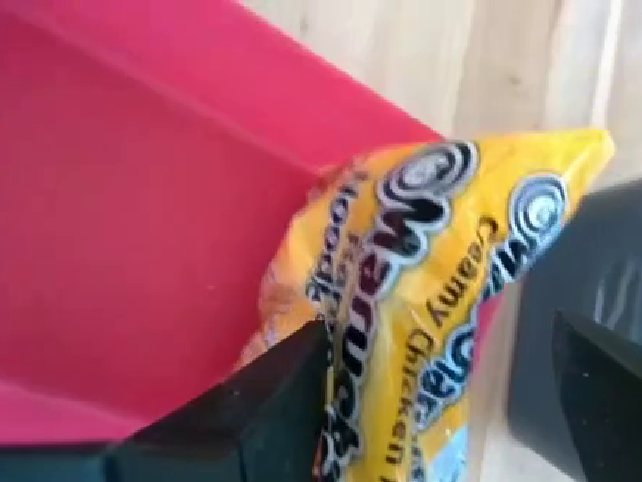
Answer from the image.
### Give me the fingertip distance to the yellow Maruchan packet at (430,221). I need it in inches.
1.3 in.

